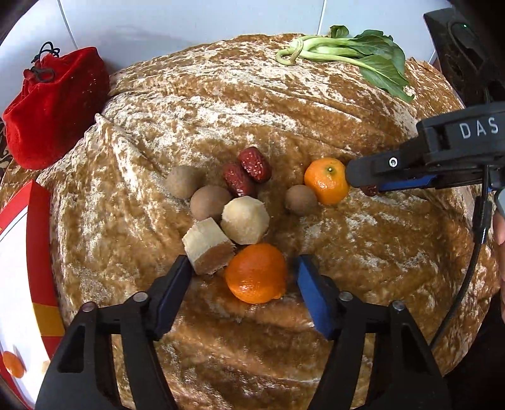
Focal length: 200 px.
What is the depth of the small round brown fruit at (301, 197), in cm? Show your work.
Real size: about 2.0 cm
Endpoints: (301, 184), (301, 216)
Apparent size = 216 - 184 = 32 px
Distance from the camera = focal length * real size / apparent size = 200 * 2.0 / 32 = 12.5 cm
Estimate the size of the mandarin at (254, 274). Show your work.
Real size: about 3.4 cm
Endpoints: (226, 283), (286, 264)
Apparent size = sqrt((286 - 226)^2 + (283 - 264)^2) = 63 px
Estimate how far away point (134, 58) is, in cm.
19.6
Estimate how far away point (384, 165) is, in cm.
8.7
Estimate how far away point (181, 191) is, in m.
0.12
